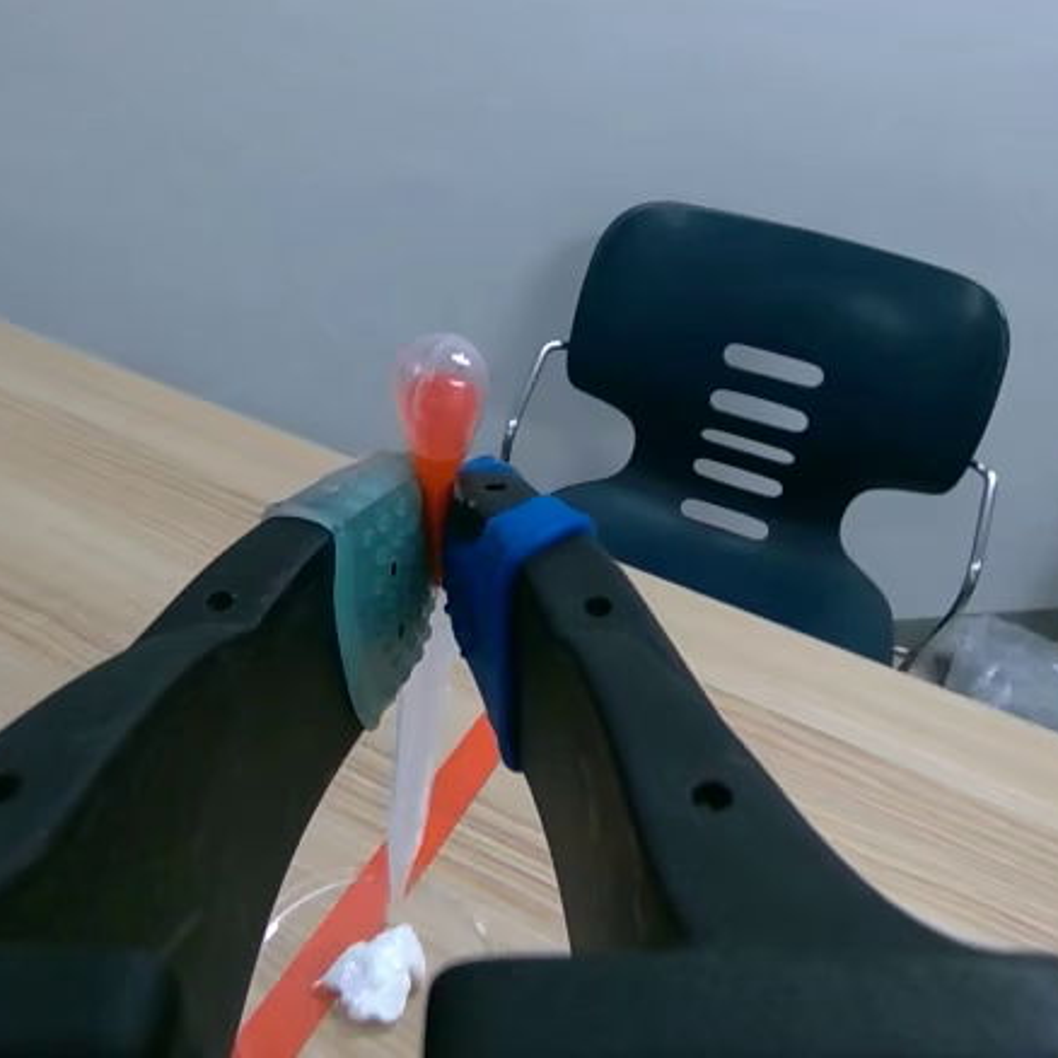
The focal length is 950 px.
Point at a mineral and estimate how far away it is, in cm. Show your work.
Pixel: (373, 972)
Edge pixels: (352, 945), (406, 999)
Size in pixels = sqrt((406 - 352)**2 + (999 - 945)**2) = 76 px
Physical size ~ 2.5 cm
Depth = focal length * physical size / size in pixels = 950 * 2.5 / 76 = 31.2 cm
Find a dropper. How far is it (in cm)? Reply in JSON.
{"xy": [419, 745], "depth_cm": 14.8}
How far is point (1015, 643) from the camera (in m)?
1.633
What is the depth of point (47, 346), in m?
0.695
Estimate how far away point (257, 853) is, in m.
0.087
